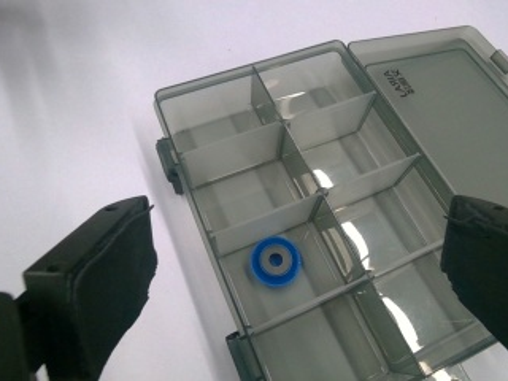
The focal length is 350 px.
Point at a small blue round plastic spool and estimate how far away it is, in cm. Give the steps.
Pixel: (275, 256)
Endpoints: (251, 261), (300, 261)
Size in the image = 300 − 251 = 49 px
Real size ≈ 2.8 cm
Depth = focal length × real size / size in the image = 350 × 2.8 / 49 = 20.0 cm
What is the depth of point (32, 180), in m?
0.221
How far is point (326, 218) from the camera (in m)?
0.189
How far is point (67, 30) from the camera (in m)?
0.278
